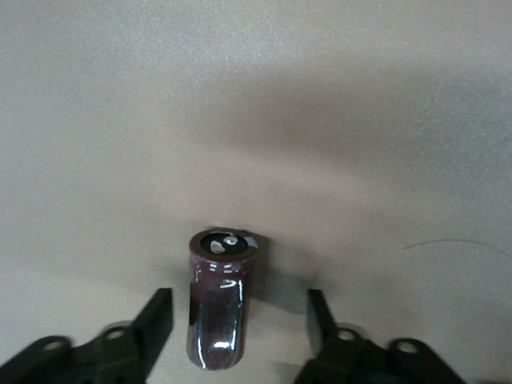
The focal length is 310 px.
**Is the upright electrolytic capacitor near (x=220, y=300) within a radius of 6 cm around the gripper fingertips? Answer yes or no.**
yes

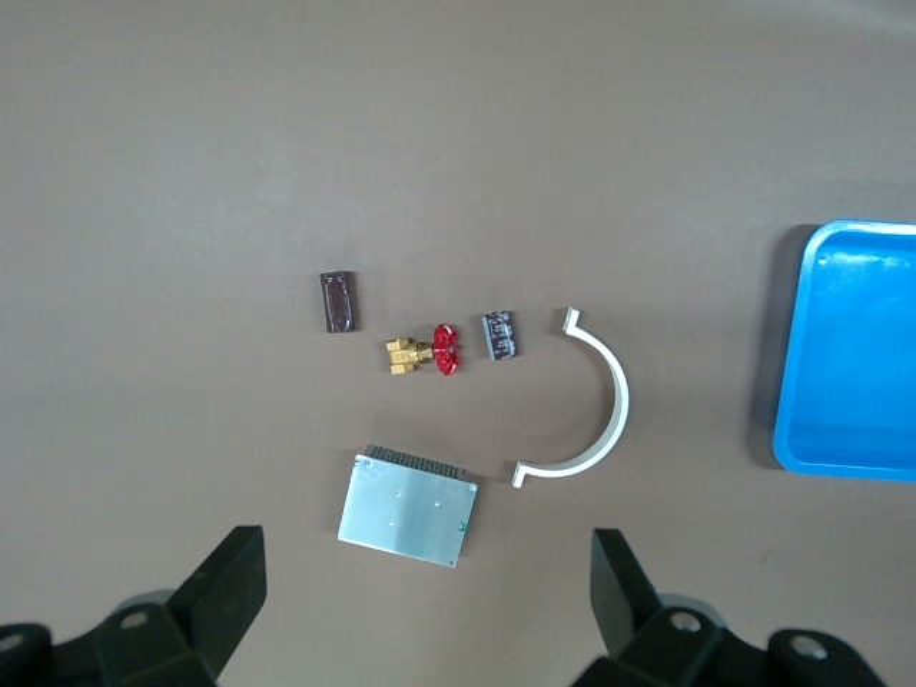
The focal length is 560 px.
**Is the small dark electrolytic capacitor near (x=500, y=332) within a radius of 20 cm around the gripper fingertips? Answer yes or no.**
no

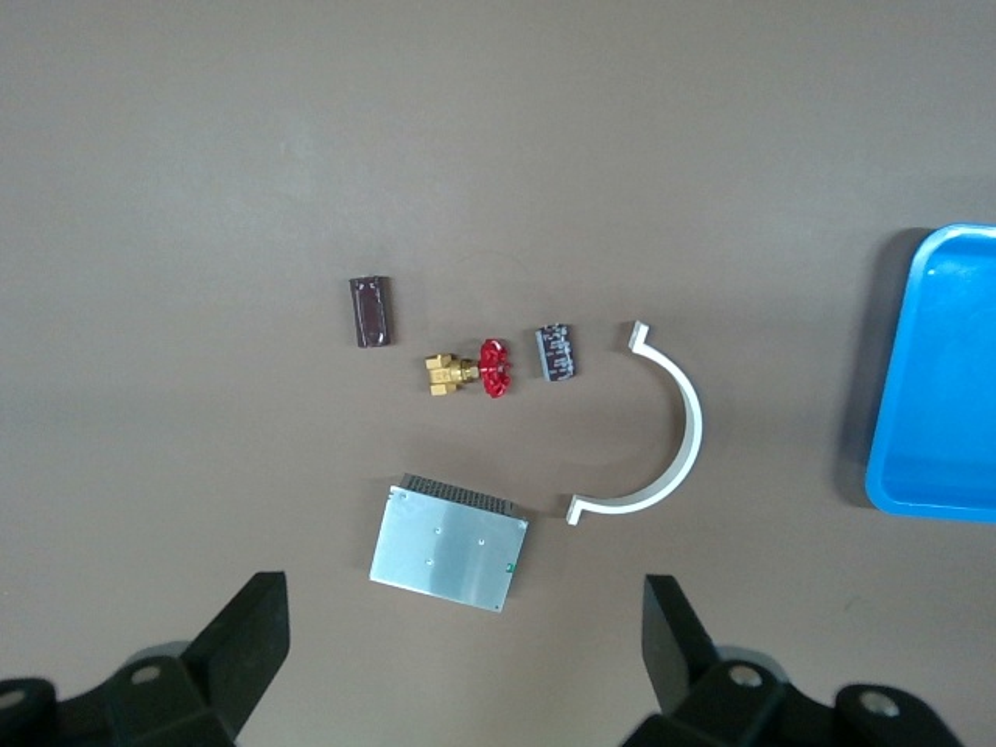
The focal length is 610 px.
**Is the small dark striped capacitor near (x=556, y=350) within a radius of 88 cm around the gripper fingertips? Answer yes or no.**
yes

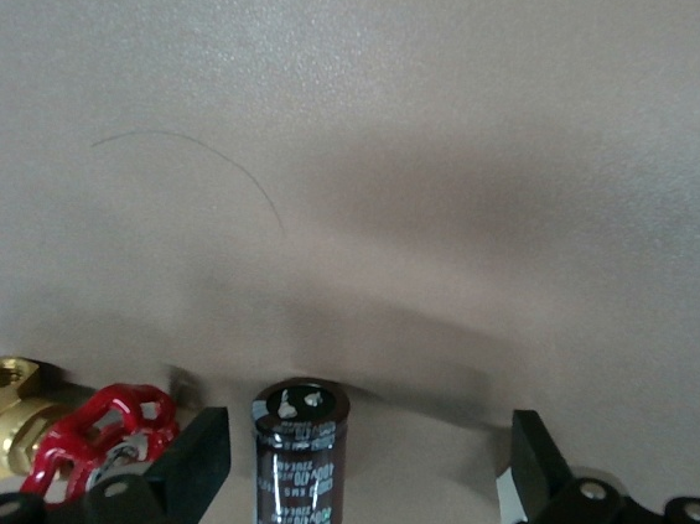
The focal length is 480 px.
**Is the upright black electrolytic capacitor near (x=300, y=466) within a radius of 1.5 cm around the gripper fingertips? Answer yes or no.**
no

